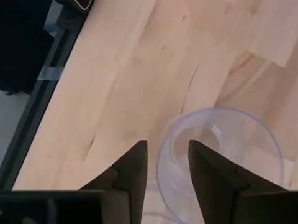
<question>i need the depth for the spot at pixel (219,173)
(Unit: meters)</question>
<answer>0.070 m</answer>
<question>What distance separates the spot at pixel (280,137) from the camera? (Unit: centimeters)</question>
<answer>18.8 cm</answer>
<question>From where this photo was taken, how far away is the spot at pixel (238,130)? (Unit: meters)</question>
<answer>0.190 m</answer>
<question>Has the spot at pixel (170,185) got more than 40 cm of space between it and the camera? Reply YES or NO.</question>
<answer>NO</answer>
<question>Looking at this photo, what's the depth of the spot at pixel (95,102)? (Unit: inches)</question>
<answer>7.8 in</answer>
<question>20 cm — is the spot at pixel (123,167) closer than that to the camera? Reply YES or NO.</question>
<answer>YES</answer>
